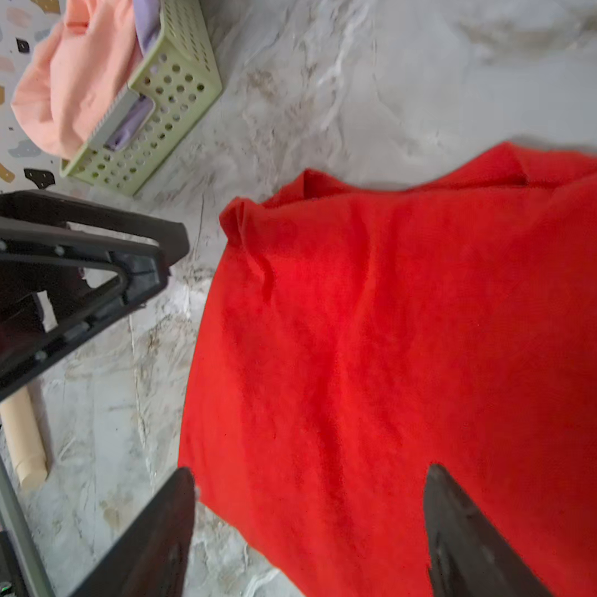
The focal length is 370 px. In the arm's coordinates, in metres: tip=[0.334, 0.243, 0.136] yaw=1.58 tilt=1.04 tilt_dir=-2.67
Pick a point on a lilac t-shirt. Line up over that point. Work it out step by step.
Lilac t-shirt: at (145, 17)
Where the gripper would land: (455, 465)
Offset right in the image: about -0.202 m
Offset up in the image: about 0.366 m
Image right, in the arm's axes = (cos(yaw), sin(yaw)) = (cos(1.58), sin(1.58)) = (-0.009, 1.000)
Image up, in the arm's axes = (-sin(yaw), cos(yaw)) = (-1.000, -0.009)
Move = offset right * image right + offset up * image up = -0.202 * (-0.009, 1.000) + 0.366 * (-1.000, -0.009) = (-0.364, -0.205) m
Goal = tip + move = (0.334, 0.243) + (-0.364, -0.205) = (-0.030, 0.038) m
Length of the move = sqrt((-0.364)^2 + (-0.205)^2) = 0.418 m
Lined up before moving (within 0.02 m)? 0.418 >= 0.02, so no
